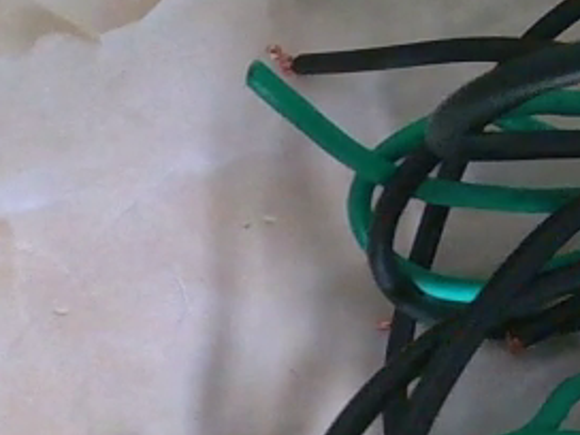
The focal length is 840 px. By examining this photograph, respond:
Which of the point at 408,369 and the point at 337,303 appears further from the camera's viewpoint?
the point at 337,303

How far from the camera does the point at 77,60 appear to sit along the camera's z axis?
0.13 meters

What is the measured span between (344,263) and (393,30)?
0.04 m

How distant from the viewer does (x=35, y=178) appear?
0.12 m

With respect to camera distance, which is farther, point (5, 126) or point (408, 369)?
point (5, 126)

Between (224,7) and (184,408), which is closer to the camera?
(184,408)

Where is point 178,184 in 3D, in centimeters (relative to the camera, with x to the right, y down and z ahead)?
(-1.7, -0.5, 12.6)

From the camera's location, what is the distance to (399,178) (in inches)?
4.20

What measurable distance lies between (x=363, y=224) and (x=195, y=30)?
0.141 ft

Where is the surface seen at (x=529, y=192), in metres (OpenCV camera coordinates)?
(0.031, -0.003, 0.113)

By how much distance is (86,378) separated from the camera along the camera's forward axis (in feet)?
0.37

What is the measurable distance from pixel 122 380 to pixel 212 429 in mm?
14

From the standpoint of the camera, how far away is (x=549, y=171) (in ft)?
0.42

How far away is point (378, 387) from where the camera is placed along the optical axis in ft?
0.31

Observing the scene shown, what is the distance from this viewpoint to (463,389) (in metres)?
0.12

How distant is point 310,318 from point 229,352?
0.01 m

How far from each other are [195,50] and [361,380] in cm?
5.8

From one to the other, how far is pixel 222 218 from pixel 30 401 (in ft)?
0.12

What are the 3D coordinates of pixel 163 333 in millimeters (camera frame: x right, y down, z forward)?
(-18, 16, 117)

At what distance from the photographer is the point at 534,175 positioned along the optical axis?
0.423 ft

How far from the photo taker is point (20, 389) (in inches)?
4.44
